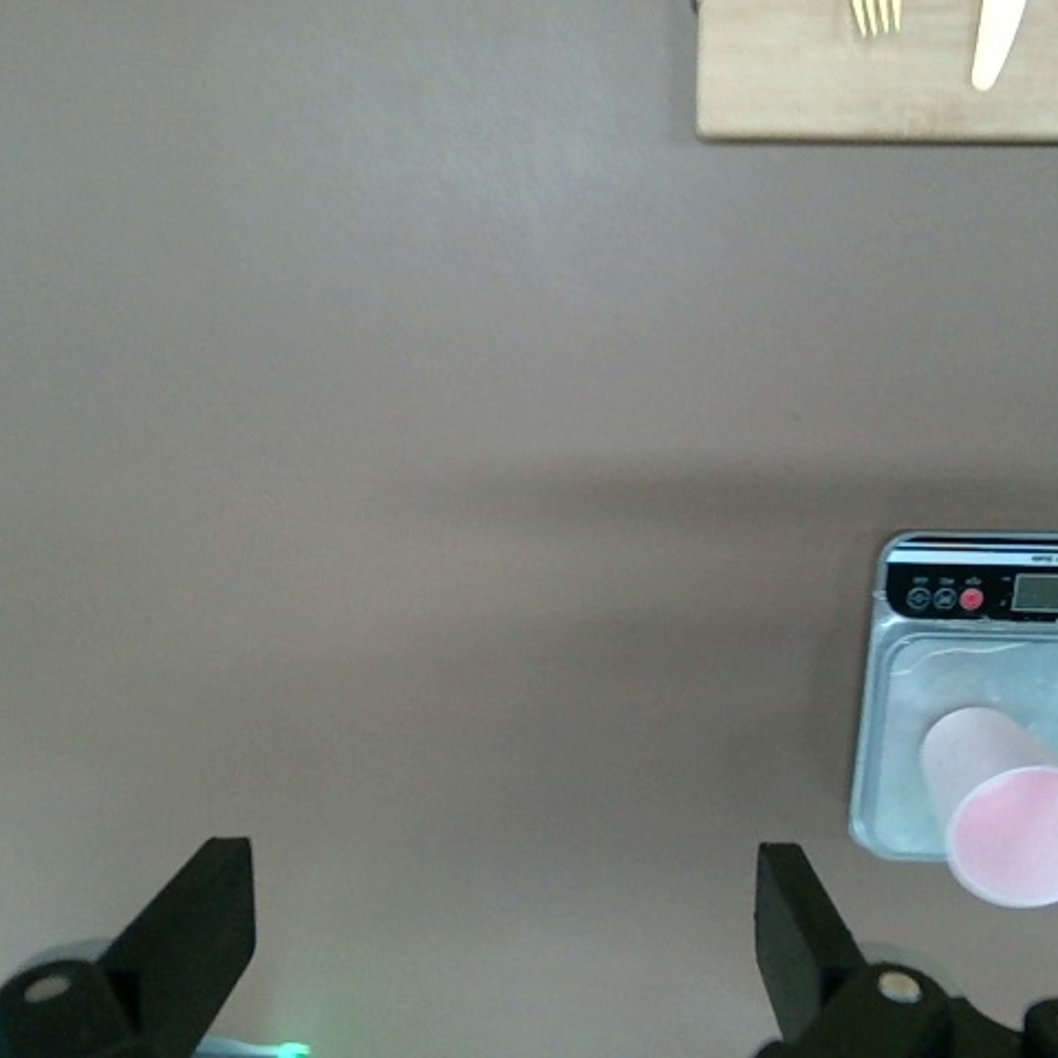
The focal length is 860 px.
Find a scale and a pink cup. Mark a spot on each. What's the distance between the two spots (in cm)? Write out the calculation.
Scale: pixel (1012, 627), depth: about 47.0 cm
Pink cup: pixel (1028, 825), depth: about 40.2 cm
Difference across the image: about 9.2 cm
Depth difference = 47.0 - 40.2 = 6.8 cm
Distance = sqrt(difference across the image^2 + depth difference^2) = sqrt(9.2^2 + 6.8^2) = 11.4 cm
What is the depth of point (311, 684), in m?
0.530
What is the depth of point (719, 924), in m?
0.561
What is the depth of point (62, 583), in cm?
52.2
